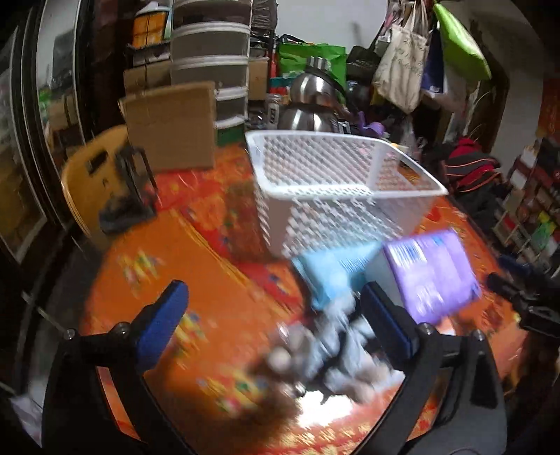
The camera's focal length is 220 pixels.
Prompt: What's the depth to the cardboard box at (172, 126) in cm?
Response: 40.1 cm.

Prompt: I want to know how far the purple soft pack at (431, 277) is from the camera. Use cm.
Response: 16.3 cm.

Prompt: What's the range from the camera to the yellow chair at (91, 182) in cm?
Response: 38.3 cm.

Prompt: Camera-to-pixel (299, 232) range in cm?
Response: 26.1 cm.

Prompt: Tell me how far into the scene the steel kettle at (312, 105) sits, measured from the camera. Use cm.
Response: 45.3 cm.

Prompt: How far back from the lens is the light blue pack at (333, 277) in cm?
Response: 23.9 cm.

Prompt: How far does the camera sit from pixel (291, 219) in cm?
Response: 24.3 cm.

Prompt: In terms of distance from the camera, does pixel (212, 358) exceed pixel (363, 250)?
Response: No.

